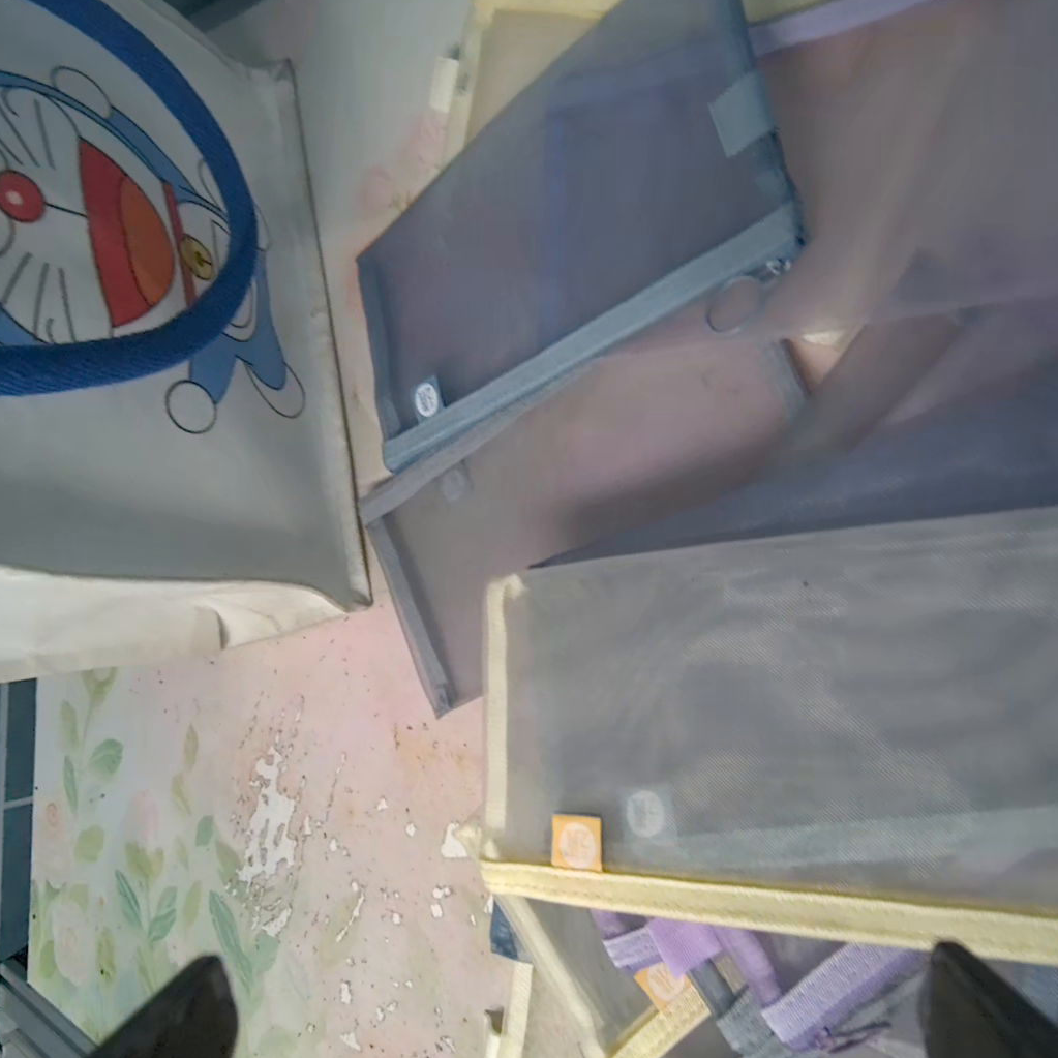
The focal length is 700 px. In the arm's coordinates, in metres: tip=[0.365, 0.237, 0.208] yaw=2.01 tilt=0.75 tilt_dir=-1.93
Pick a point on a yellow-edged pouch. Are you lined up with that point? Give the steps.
Yellow-edged pouch: pixel (846, 708)
Where the gripper would land, going straight down: (812, 776)
Gap right in the image ≈ 0.009 m
Gap up in the image ≈ 0.020 m
Image right, in the arm's axes = (cos(yaw), sin(yaw)) = (cos(2.01), sin(2.01)) = (-0.425, 0.905)
Image up, in the arm's axes = (-sin(yaw), cos(yaw)) = (-0.905, -0.425)
Move = gap right × image right + gap up × image up = 0.009 × (-0.425, 0.905) + 0.020 × (-0.905, -0.425) = (-0.022, 0.000) m
New position = tip + move = (0.365, 0.237) + (-0.022, 0.000) = (0.343, 0.237) m
Length of the move = √((-0.022)² + 0.000²) = 0.022 m
Lined up (within 0.02 m)? 0.022 ≥ 0.02, so no
